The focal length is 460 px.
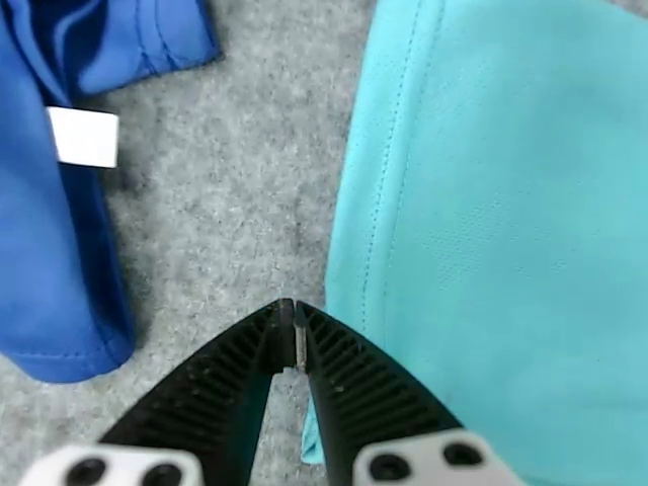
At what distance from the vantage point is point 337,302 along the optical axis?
0.14 metres

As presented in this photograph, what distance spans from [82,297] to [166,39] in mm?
72

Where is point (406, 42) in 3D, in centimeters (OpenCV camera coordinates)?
(2.7, -5.5, 13.0)

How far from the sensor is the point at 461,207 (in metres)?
0.14

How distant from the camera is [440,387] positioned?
0.14 m

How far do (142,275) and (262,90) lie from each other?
0.225ft

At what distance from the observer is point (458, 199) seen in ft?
0.45

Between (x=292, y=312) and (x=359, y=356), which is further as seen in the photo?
(x=292, y=312)

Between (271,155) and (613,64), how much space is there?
0.351 feet

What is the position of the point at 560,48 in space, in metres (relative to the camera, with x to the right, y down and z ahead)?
(0.074, -0.056, 0.137)

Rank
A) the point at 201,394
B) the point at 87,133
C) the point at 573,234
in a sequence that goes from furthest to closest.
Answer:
1. the point at 573,234
2. the point at 87,133
3. the point at 201,394

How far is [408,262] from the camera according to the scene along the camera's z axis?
0.452 feet

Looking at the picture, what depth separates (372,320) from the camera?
138 millimetres

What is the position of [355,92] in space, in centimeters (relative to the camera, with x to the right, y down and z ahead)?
(1.4, -4.4, 14.1)

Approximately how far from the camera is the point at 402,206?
0.444 ft

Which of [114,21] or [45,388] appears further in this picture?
[45,388]

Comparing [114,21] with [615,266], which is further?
[615,266]

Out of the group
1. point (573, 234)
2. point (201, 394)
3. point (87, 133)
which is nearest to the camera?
point (201, 394)

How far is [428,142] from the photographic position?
13.5cm

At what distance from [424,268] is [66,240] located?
0.10 m

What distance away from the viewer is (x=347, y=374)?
0.320 ft

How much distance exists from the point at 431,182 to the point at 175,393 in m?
0.09
